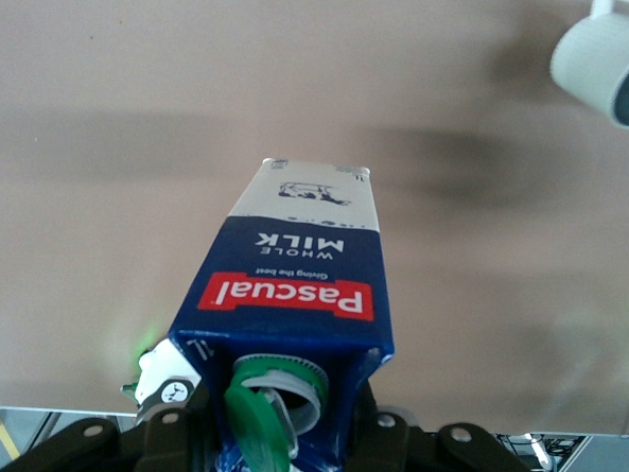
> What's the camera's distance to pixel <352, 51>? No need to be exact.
Depth: 0.47 m.
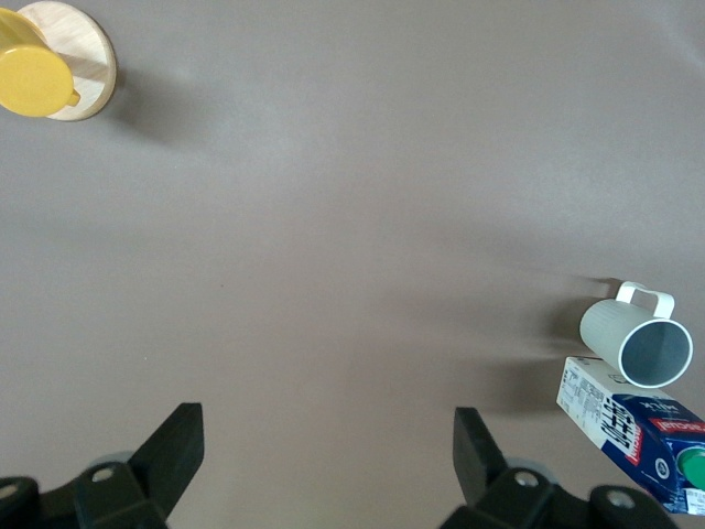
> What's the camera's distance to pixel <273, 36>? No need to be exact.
Depth: 0.51 m.
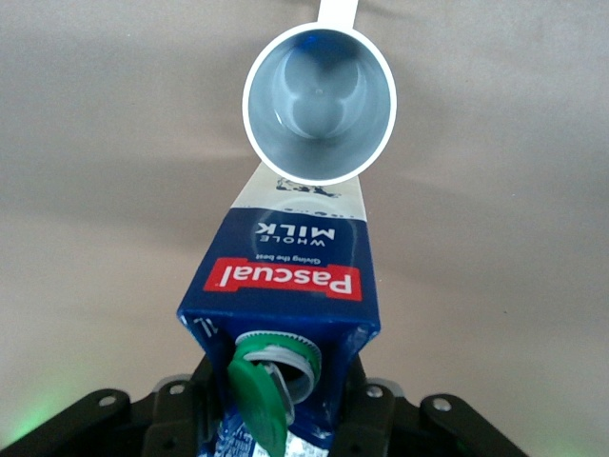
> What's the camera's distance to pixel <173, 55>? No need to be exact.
Depth: 0.27 m.
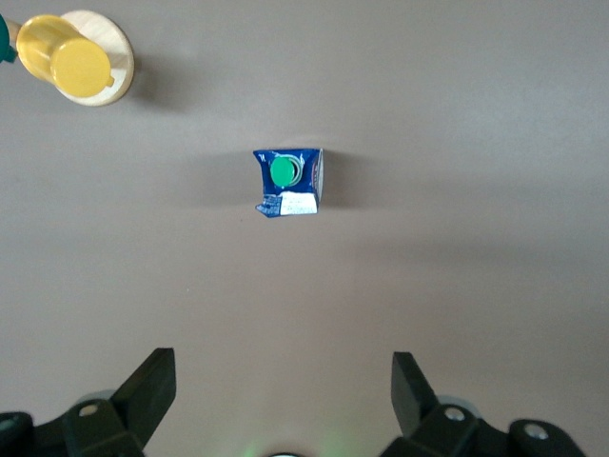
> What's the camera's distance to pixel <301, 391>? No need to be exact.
Depth: 0.67 m.
